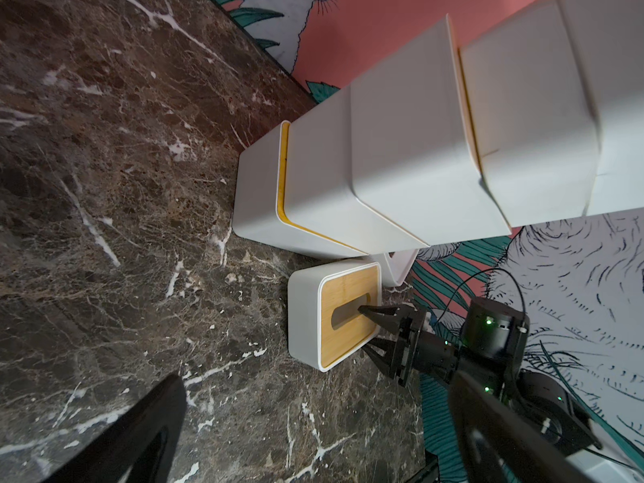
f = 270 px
Determine whether pixel (461, 118) is located at a distance greater than 300 mm from the camera. Write 1 for yes and 0 for no.
Answer: 0
What distance separates pixel (107, 351) from the camera?
Answer: 238 mm
From the camera's point of view, is pixel (582, 387) more than 1000 mm away? Write 1 for yes and 0 for no.
Answer: 0
Find the distance between pixel (597, 447) and the camera.
Answer: 294 mm
How far apart are pixel (597, 447) and pixel (461, 118) in real space, point to point?
Answer: 353 mm
How far off is pixel (351, 40) from whoever took this picture?
Answer: 494 mm
Estimate the camera's range to pixel (518, 223).
Answer: 291 mm
How far is pixel (253, 368) from me, looking through this camera?
Answer: 350 mm
